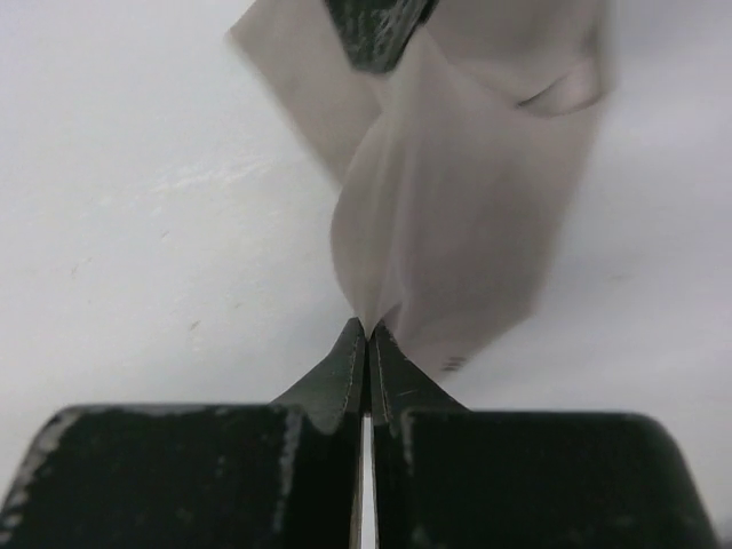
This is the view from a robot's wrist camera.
At what distance from the camera does the point at (674, 77) appear?
A. 5.1 inches B. 7.5 inches
Answer: B
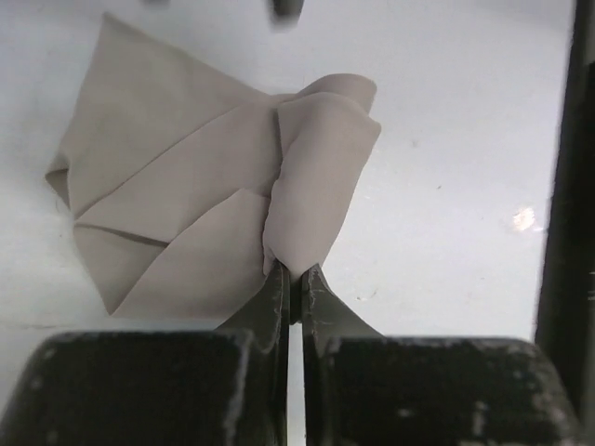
At what distance from the camera does the point at (563, 194) appear?
A. 15.3 inches B. 8.0 inches C. 55.1 inches D. 29.0 inches
Answer: B
